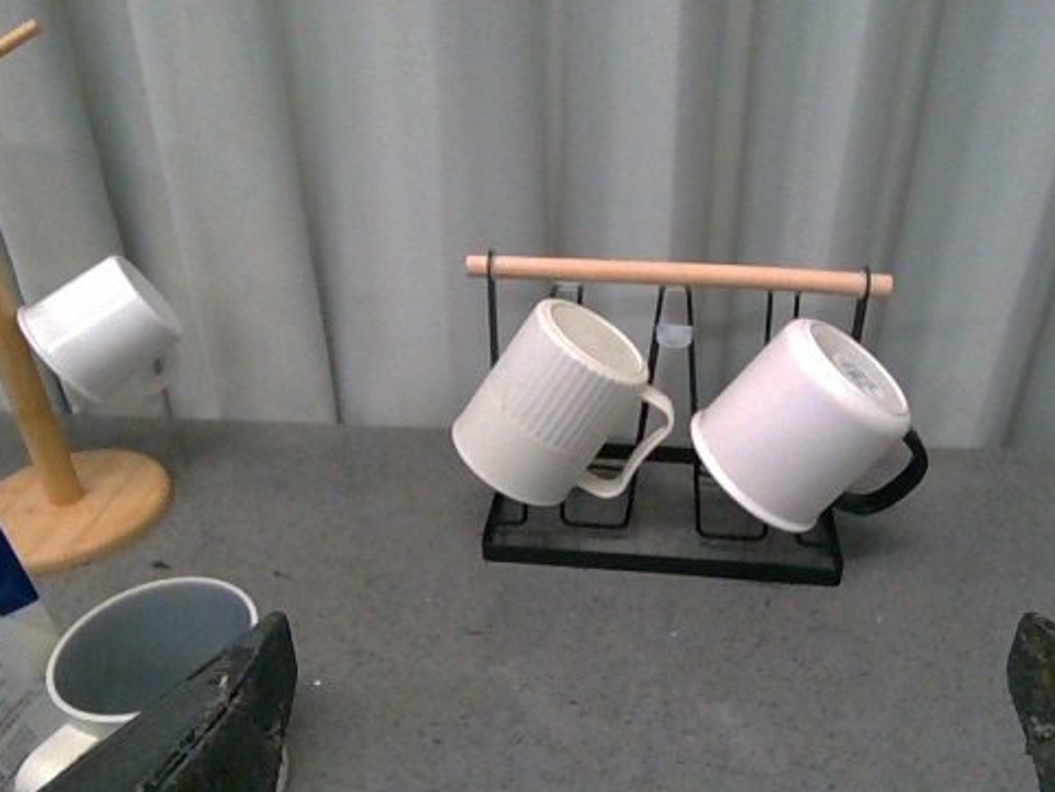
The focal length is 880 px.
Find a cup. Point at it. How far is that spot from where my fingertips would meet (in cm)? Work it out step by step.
Where the fingertips would meet: pixel (632, 637), depth ~ 10.0 cm
Cup: pixel (565, 381), depth ~ 46.8 cm
Ahead = object depth - fingertip depth = 46.8 - 10.0 = 36.8 cm
Right of the fingertips ~ -0.7 cm
Down from the fingertips ~ -5.5 cm
Total distance = sqrt(ahead**2 + right**2 + down**2) = sqrt(36.8**2 + (-0.7)**2 + (-5.5)**2) = 37.2 cm
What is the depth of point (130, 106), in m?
0.595
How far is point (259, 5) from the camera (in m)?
0.541
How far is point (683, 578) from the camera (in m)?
0.543
